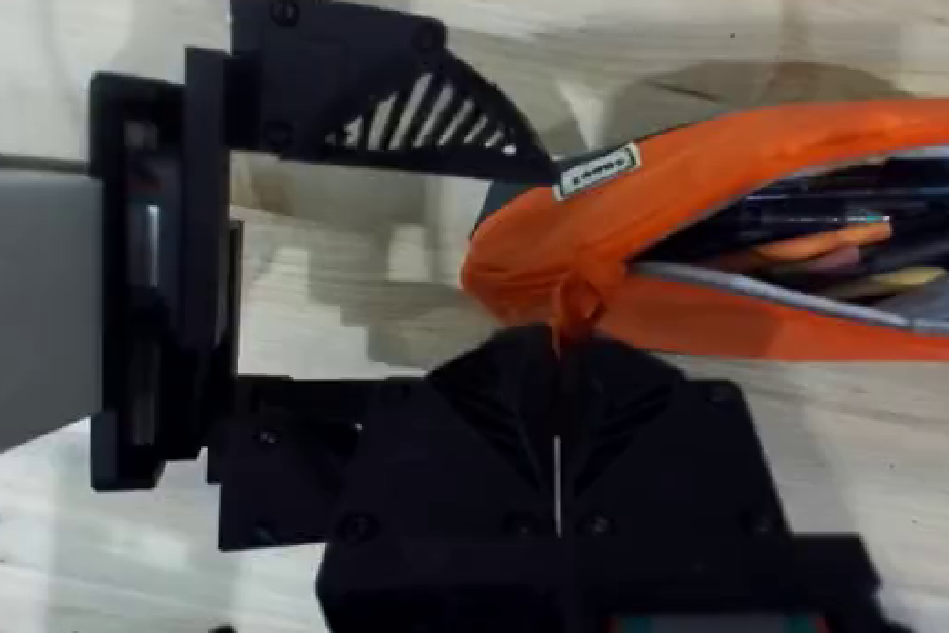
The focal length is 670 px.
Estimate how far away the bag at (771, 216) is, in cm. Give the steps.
Real size: about 8.8 cm
Edge pixels: (771, 108), (771, 357)
Size in the image = 357 - 108 = 249 px
Distance from the camera = focal length * real size / size in the image = 670 * 8.8 / 249 = 23.7 cm
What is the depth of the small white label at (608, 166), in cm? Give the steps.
Real size: about 3.2 cm
Edge pixels: (555, 189), (639, 153)
Size in the image = sqrt((639 - 555)^2 + (189 - 153)^2) = 91 px
Distance from the camera = focal length * real size / size in the image = 670 * 3.2 / 91 = 23.6 cm
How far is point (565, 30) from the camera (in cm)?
29.5
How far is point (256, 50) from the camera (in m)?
0.16
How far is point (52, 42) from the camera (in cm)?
30.7
